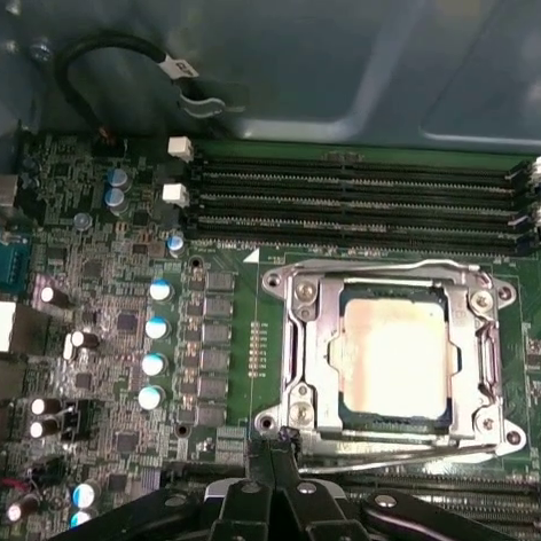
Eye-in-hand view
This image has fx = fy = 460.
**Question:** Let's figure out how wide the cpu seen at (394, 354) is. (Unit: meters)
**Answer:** Probably around 0.046 m.

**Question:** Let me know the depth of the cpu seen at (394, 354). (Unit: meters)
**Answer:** The depth is 0.173 m.

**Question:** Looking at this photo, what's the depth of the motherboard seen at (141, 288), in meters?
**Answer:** Close to 0.188 m.

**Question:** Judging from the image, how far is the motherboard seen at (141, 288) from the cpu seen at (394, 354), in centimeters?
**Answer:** The distance is about 10.4 cm.

